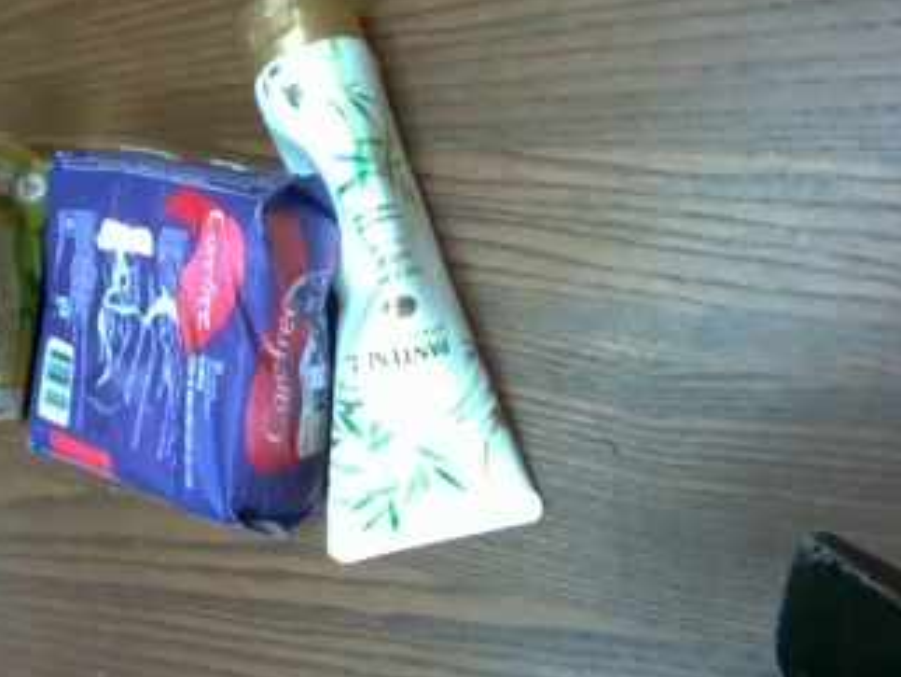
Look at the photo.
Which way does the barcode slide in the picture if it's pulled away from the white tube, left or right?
left
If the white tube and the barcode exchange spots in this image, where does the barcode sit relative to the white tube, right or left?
right
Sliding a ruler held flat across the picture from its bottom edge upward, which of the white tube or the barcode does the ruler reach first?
the white tube
